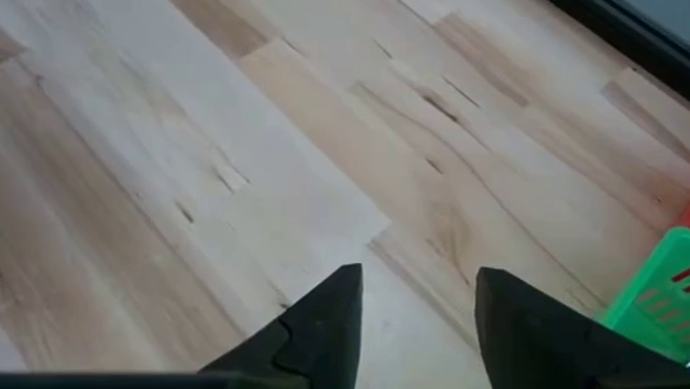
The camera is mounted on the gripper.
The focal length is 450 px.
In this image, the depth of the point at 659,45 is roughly 0.307 meters.
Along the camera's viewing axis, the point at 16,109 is 0.276 meters out.
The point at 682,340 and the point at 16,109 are 0.387 meters apart.
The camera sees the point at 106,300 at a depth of 0.226 meters.
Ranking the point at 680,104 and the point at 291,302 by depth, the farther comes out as the point at 680,104.
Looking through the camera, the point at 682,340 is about 0.218 meters away.
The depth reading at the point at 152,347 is 0.217 meters.
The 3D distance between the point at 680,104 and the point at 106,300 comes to 0.379 meters.
